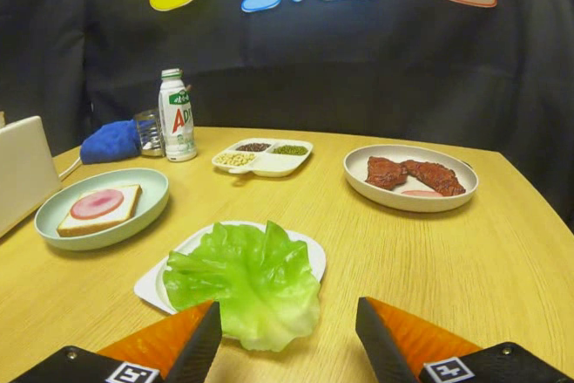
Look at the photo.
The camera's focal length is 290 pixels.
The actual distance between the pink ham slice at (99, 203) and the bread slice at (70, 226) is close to 5.9 cm.
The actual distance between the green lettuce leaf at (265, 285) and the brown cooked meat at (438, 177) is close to 32.0 cm.
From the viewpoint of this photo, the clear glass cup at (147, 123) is 53.2 cm away.
